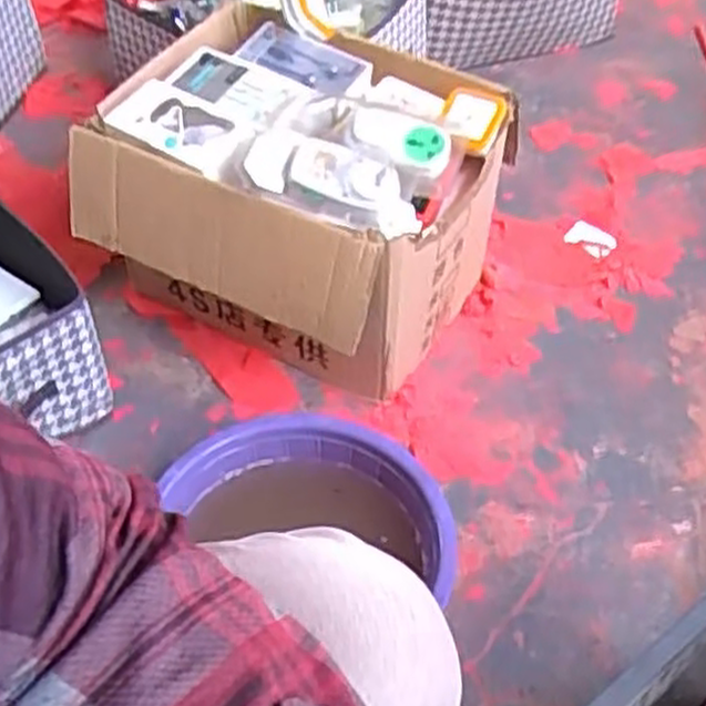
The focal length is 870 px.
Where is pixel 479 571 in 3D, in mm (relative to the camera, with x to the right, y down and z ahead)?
(132, 230, 902)

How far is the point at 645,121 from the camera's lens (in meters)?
1.418

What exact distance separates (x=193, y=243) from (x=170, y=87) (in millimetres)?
204

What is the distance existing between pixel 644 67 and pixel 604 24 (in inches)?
3.90

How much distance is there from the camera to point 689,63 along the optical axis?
155.3 centimetres

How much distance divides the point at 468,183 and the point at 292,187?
19.8 centimetres

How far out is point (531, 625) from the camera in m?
0.856

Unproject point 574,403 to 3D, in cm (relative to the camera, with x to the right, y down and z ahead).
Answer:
(26.3, 6.4, 104.7)

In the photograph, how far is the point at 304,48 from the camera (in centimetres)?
104.3

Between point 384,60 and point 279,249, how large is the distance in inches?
11.93

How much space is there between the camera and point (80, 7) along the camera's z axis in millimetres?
1681

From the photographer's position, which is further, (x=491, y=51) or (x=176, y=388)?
(x=491, y=51)

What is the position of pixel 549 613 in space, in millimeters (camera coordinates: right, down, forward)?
(197, 263, 865)

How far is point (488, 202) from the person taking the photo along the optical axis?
1027mm

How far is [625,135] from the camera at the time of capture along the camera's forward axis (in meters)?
1.380

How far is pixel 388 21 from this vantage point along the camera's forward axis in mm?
1270

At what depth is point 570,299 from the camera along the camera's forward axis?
3.815 feet

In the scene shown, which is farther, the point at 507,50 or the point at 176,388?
the point at 507,50

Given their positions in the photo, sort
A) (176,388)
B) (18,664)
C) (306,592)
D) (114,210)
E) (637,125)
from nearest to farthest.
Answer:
(18,664) → (306,592) → (114,210) → (176,388) → (637,125)

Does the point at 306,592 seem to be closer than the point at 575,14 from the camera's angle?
Yes

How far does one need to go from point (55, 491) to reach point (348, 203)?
1.981 feet

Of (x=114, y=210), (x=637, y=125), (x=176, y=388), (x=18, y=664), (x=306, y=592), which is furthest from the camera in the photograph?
(x=637, y=125)

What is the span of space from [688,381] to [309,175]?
0.536m
